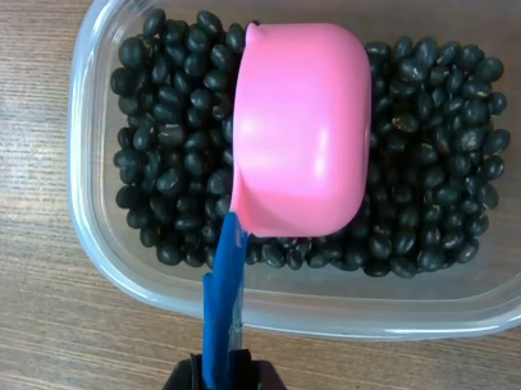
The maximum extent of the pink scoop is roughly 6.7 centimeters.
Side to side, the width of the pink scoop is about 4.3 centimeters.
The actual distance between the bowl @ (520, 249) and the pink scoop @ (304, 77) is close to 13.6 centimeters.
